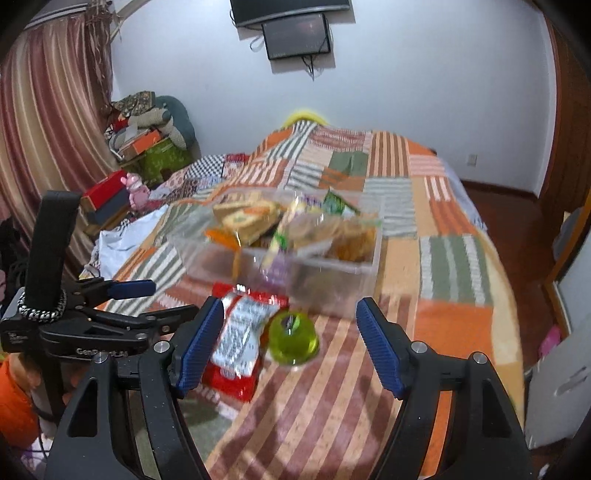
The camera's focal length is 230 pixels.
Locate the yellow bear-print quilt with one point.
Not in frame.
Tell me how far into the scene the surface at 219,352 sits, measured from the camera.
7.1 inches.
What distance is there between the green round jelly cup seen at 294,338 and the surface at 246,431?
3.6 inches.
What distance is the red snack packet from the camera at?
7.6 inches.
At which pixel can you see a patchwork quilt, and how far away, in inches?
454,266, 8.9 inches
